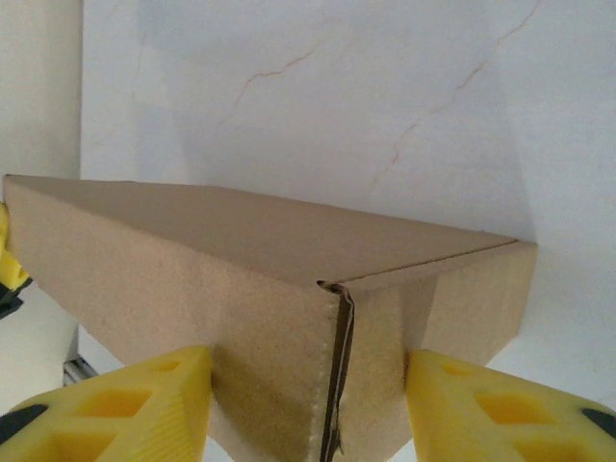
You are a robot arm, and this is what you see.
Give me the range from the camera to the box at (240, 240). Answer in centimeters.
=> Depth: 11.3cm.
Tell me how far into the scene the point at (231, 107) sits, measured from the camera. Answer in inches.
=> That's 13.4in.
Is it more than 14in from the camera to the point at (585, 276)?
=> no
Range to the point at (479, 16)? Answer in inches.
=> Approximately 7.8in.
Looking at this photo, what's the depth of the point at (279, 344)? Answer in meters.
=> 0.077m, roughly.
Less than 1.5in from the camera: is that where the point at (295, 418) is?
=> no
